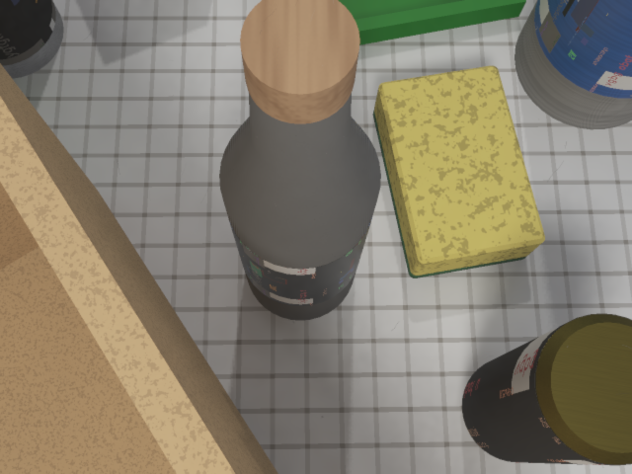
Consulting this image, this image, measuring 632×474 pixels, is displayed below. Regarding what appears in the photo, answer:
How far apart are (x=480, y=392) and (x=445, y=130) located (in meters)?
0.137

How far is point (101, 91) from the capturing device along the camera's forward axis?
0.434 metres

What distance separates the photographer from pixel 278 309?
1.244 feet

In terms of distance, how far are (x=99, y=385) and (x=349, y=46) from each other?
0.264 meters

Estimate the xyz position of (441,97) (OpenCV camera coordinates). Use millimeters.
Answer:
(68, -75, 398)

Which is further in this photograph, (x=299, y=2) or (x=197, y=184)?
(x=197, y=184)

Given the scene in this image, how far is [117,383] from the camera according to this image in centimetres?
38.4

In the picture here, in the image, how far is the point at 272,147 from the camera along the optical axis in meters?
0.218

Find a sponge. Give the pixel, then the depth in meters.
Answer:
(455, 172), 0.386 meters

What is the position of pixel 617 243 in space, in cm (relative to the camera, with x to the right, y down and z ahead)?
(16.9, 0.4, 41.4)

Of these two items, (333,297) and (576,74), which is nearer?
(333,297)

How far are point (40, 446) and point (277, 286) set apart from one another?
0.156 m

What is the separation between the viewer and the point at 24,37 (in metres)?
0.407

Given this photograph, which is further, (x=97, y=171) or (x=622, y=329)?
(x=97, y=171)

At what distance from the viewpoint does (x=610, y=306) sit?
40.4 cm

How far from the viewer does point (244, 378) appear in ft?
1.276

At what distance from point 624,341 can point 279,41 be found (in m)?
0.166

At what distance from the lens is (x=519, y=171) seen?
38.6cm
